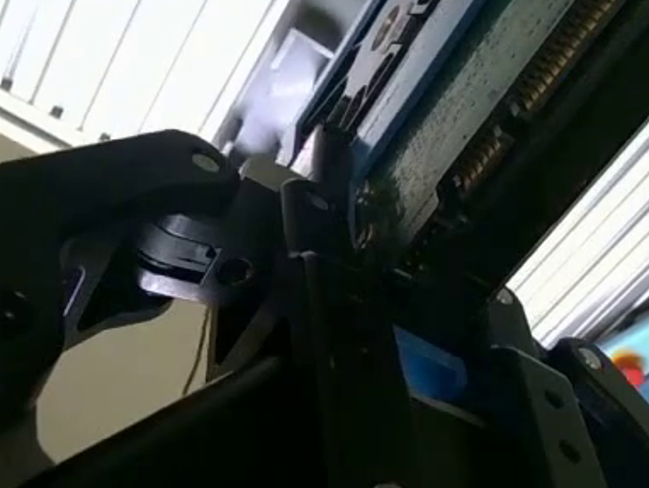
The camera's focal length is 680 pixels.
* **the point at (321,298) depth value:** 0.093 m
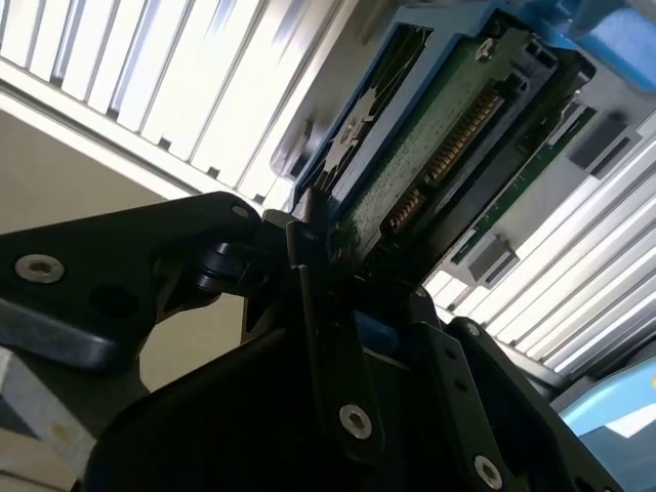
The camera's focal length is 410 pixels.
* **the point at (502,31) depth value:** 0.099 m
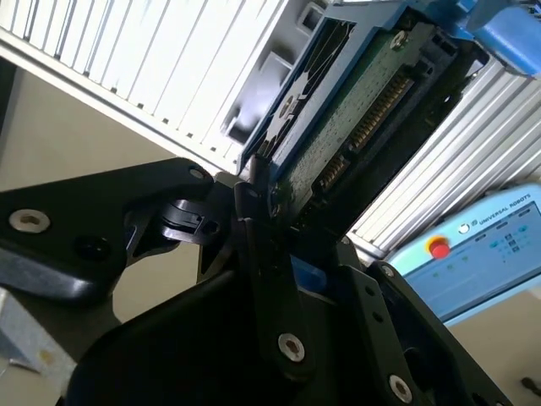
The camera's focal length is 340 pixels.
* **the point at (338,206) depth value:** 0.112 m
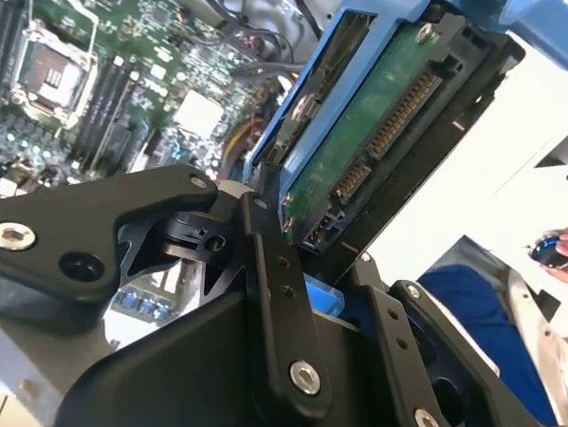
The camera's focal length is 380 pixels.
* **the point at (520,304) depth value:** 1.002 m
